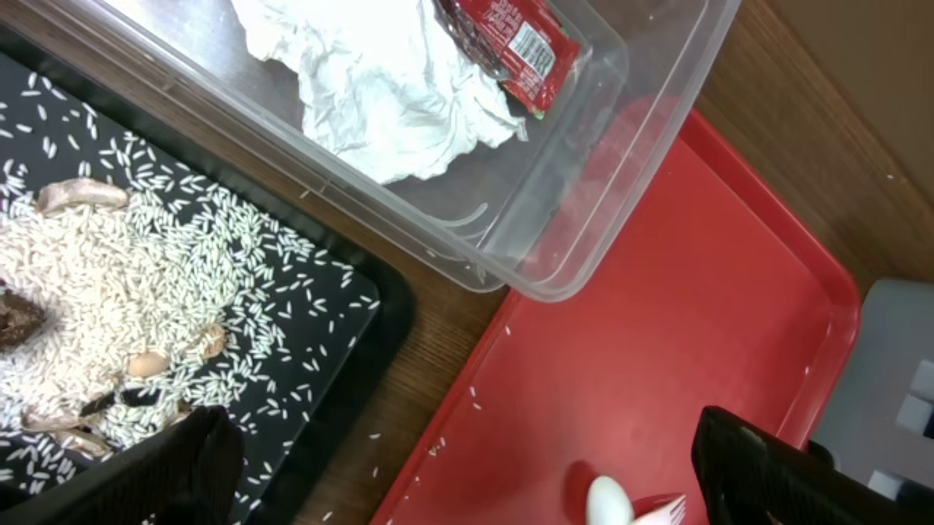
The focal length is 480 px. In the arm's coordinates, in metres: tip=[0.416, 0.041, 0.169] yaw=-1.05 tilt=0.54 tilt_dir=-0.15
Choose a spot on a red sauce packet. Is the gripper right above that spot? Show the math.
Red sauce packet: at (536, 50)
Spot straight below the gripper: (353, 311)
Error right in the image ≈ 0.101 m
Error up in the image ≈ 0.150 m
Image right, in the arm's axes = (cos(yaw), sin(yaw)) = (cos(-1.05), sin(-1.05)) = (0.498, -0.867)
Image up, in the arm's axes = (-sin(yaw), cos(yaw)) = (0.867, 0.498)
Move = error right × image right + error up × image up = 0.101 × (0.498, -0.867) + 0.150 × (0.867, 0.498) = (0.180, -0.013) m
Goal = tip + move = (0.416, 0.041) + (0.180, -0.013) = (0.596, 0.028) m
Length of the move = √(0.180² + (-0.013)²) = 0.180 m
Lined up (within 0.02 m)? 0.180 ≥ 0.02, so no
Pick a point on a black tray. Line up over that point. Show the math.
Black tray: at (361, 341)
Spot straight below the gripper: (353, 311)
Error right in the image ≈ 0.005 m
Error up in the image ≈ -0.018 m
Image right, in the arm's axes = (cos(yaw), sin(yaw)) = (cos(-1.05), sin(-1.05)) = (0.498, -0.867)
Image up, in the arm's axes = (-sin(yaw), cos(yaw)) = (0.867, 0.498)
Move = error right × image right + error up × image up = 0.005 × (0.498, -0.867) + (-0.018) × (0.867, 0.498) = (-0.013, -0.013) m
Goal = tip + move = (0.416, 0.041) + (-0.013, -0.013) = (0.403, 0.028) m
Length of the move = √((-0.013)² + (-0.013)²) = 0.018 m
Lined up before moving (within 0.02 m)? 0.018 < 0.02, so yes
